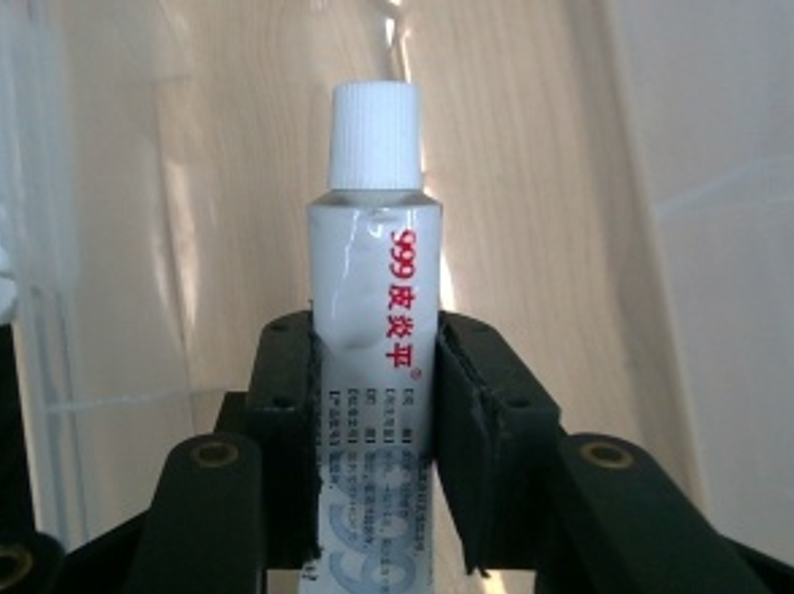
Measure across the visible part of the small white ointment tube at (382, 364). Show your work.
Real size ≈ 1.8 cm
Edge pixels: (320, 363), (433, 366)
Size in pixels = √((433 - 320)² + (366 - 363)²) = 113 px
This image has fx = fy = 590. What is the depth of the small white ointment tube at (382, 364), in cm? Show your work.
Depth = focal length · real size / size in pixels = 590 · 1.8 / 113 = 9.4 cm
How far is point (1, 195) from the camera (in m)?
0.12
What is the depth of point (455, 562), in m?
0.21
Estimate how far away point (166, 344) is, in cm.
21.6
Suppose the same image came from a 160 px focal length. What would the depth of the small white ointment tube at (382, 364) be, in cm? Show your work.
Depth = focal length · real size / size in pixels = 160 · 1.8 / 113 = 2.5 cm
